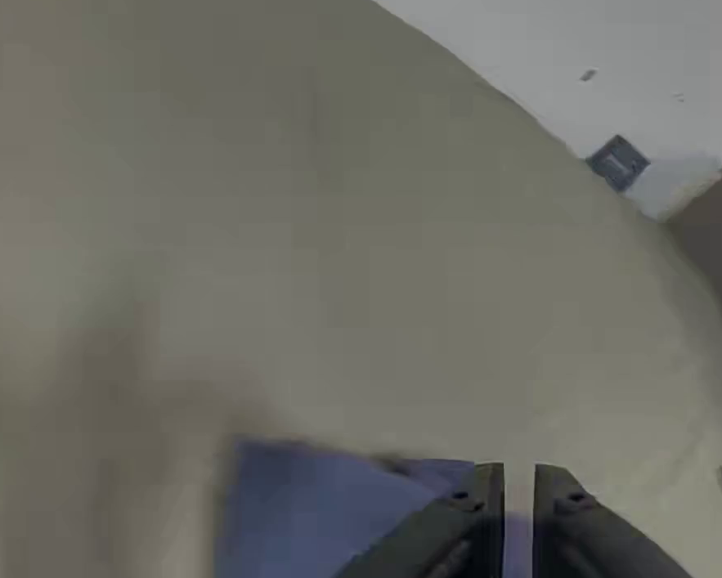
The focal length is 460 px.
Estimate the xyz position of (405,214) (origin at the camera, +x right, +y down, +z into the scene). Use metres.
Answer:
(0.048, -0.083, 0.517)

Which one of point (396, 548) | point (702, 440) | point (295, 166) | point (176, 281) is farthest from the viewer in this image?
point (702, 440)

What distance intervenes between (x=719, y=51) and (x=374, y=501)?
4.586 feet

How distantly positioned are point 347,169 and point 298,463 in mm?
324

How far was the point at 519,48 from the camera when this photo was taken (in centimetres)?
101.7

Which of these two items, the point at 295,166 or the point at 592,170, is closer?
the point at 295,166

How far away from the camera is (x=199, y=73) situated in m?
0.458

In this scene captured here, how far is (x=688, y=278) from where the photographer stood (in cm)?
104.8

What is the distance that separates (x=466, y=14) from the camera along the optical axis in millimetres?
968

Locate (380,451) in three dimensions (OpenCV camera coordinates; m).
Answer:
(0.009, 0.116, 0.324)

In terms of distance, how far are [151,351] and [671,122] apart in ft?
4.684

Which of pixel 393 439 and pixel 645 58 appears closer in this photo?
pixel 393 439

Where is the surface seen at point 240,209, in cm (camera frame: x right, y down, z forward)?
(-10.4, -6.4, 39.0)

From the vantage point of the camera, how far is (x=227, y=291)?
0.340 m

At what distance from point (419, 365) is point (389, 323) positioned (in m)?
0.045

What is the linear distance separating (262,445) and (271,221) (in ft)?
0.629

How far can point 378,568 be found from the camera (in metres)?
0.075

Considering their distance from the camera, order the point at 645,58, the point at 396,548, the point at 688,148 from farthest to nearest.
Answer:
1. the point at 688,148
2. the point at 645,58
3. the point at 396,548

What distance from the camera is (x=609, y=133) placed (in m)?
1.169

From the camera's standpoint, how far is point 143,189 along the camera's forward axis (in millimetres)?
346

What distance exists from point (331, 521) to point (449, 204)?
1.398 ft

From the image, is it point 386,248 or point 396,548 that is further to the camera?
point 386,248

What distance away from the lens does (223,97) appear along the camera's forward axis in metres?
0.458
